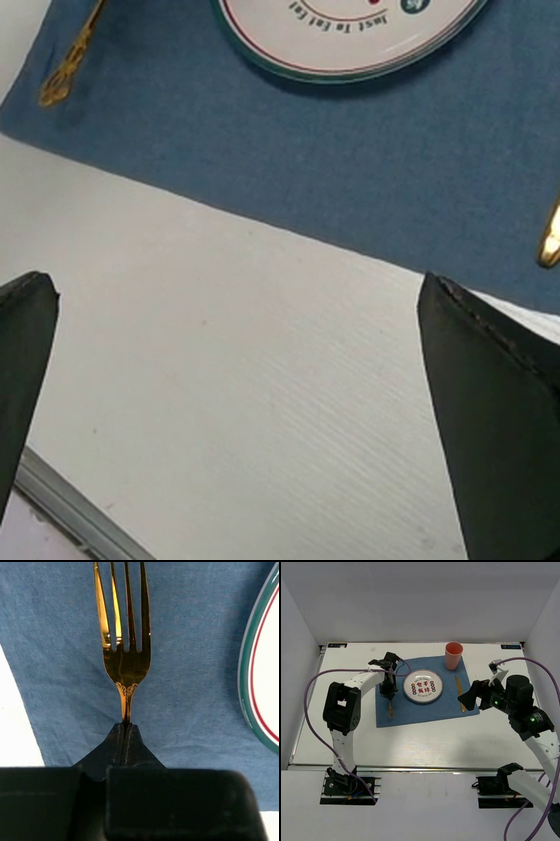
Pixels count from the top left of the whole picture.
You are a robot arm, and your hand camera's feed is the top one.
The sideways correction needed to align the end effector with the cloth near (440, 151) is 0.11 meters right.
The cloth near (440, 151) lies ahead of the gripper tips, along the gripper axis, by 0.20 meters.
